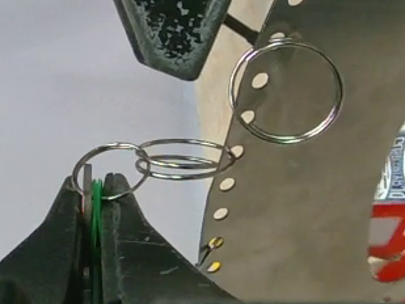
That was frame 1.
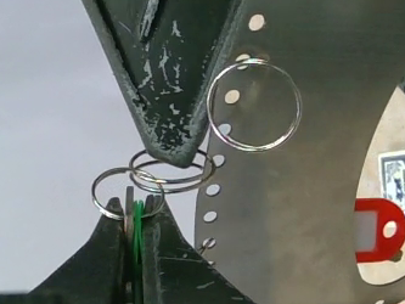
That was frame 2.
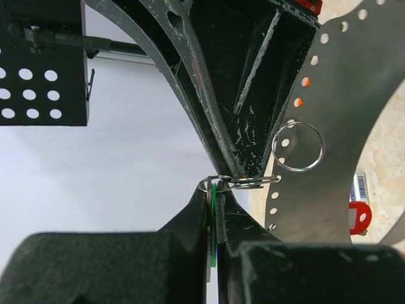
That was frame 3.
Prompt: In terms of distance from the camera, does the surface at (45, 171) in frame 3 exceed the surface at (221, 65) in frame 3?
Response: yes

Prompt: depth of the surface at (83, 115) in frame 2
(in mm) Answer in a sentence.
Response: The distance between the lens and the surface at (83, 115) in frame 2 is 806 millimetres.

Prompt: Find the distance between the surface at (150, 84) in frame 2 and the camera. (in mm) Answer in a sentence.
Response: The camera is separated from the surface at (150, 84) in frame 2 by 135 millimetres.

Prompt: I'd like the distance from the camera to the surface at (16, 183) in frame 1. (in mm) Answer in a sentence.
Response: The distance from the camera to the surface at (16, 183) in frame 1 is 739 millimetres.

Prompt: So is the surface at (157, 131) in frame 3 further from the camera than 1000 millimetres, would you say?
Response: no

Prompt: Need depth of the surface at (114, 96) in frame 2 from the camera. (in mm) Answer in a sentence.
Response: Relative to the camera, the surface at (114, 96) in frame 2 sits at a depth of 835 millimetres.

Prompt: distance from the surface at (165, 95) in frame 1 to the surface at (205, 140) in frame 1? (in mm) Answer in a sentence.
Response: A string stretched from the surface at (165, 95) in frame 1 to the surface at (205, 140) in frame 1 would measure 113 millimetres.

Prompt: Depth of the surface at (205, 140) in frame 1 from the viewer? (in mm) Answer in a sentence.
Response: Relative to the camera, the surface at (205, 140) in frame 1 sits at a depth of 800 millimetres.

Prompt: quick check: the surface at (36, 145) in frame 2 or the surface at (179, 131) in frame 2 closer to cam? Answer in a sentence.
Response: The surface at (36, 145) in frame 2 and the surface at (179, 131) in frame 2 differ in depth, and the closer of them is the surface at (179, 131) in frame 2.

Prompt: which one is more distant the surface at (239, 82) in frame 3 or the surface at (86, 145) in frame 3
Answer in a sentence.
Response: Of the surface at (239, 82) in frame 3 and the surface at (86, 145) in frame 3, the one farther from the camera is the surface at (86, 145) in frame 3.

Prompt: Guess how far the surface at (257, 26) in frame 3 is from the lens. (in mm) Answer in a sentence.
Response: The surface at (257, 26) in frame 3 sits 120 millimetres from the camera.

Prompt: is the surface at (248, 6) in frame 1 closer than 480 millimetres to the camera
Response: no

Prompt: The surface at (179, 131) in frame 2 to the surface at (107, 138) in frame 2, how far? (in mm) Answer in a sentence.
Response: The straight-line distance between the surface at (179, 131) in frame 2 and the surface at (107, 138) in frame 2 is 685 millimetres.

